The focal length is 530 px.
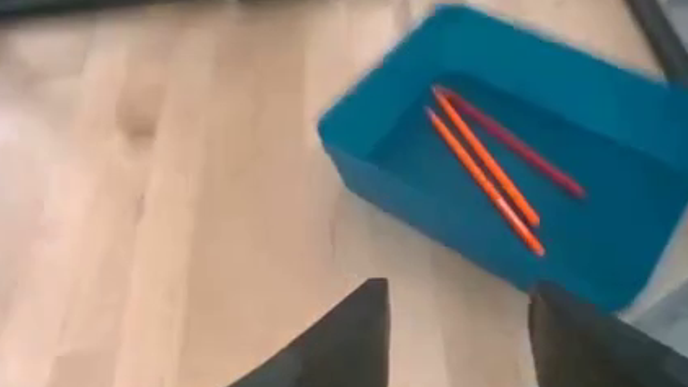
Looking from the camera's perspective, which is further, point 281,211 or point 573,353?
point 281,211

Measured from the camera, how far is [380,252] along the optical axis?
0.408 metres

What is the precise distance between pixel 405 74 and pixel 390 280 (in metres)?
0.180

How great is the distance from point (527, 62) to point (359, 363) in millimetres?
419

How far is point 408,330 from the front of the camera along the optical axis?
36.7 centimetres

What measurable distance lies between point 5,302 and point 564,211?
445 millimetres

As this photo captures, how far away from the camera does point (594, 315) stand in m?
0.083

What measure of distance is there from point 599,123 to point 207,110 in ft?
1.181

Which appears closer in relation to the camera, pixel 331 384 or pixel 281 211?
pixel 331 384

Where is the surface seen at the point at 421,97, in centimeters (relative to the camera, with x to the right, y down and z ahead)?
(7.3, -8.8, 48.9)

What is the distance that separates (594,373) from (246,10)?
0.602 meters

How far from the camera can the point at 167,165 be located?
19.56 inches

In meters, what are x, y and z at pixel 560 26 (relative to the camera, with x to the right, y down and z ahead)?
(0.218, -0.167, 0.519)

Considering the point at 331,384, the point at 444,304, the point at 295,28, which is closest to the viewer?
the point at 331,384

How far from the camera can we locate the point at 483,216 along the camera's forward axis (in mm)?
408

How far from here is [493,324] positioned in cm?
35.8

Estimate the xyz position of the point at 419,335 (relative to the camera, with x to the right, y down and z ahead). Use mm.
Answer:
(54, 100, 364)

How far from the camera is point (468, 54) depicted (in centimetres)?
47.8

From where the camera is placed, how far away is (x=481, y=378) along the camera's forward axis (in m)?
0.338

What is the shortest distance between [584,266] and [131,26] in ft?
1.769

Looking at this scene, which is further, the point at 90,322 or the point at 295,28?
the point at 295,28

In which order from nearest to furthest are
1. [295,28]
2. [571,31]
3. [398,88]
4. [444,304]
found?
1. [444,304]
2. [398,88]
3. [571,31]
4. [295,28]

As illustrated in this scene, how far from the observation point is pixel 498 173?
41.7 cm
